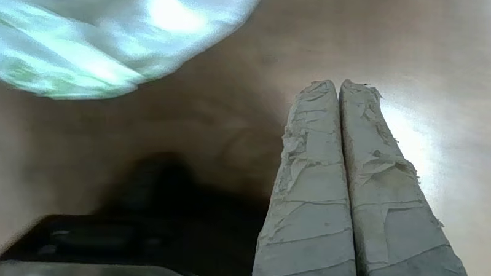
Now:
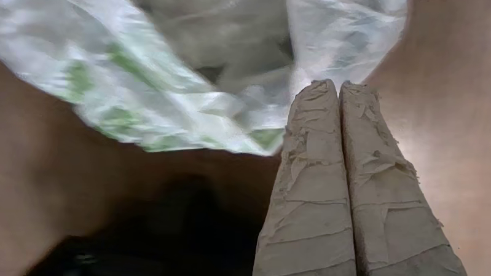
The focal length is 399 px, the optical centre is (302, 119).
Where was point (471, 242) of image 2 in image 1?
[438, 189]
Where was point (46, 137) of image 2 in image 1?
[27, 133]
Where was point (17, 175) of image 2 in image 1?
[7, 174]
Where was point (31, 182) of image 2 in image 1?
[21, 180]
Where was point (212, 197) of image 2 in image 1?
[186, 172]
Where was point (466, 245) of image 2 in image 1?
[435, 192]
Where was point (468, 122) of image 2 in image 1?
[412, 66]
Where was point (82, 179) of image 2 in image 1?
[66, 170]
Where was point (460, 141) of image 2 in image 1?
[408, 86]
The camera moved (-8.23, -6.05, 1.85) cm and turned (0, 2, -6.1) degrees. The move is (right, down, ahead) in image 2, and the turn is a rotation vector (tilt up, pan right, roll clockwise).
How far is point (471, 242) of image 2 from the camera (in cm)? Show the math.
Match in image 1: (438, 189)
Lens distortion: small
Without the rotation = (438, 189) rotated by (0, -2, 6.1) degrees = (415, 201)
Disparity in x = 415 - 471 = -56 px
Pixels from centre = 415 - 302 = 113 px
Depth = (focal length × move right - pixels from centre × move ahead) / disparity = (399 × (-8.23) - 113 × 1.85) / (-56) = (-3283.77 - 209.05) / (-56) = -3492.82 / (-56) = 62.4 cm
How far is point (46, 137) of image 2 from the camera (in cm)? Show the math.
Match in image 1: (27, 133)
Lens distortion: small
Without the rotation = (27, 133) rotated by (0, -2, 6.1) degrees = (6, 103)
Disparity in x = 6 - 46 = -40 px
Pixels from centre = 6 - 302 = -296 px
Depth = (focal length × move right - pixels from centre × move ahead) / disparity = (399 × (-8.23) - (-296) × 1.85) / (-40) = (-3283.77 - (-547.6)) / (-40) = -2736.17 / (-40) = 68.4 cm
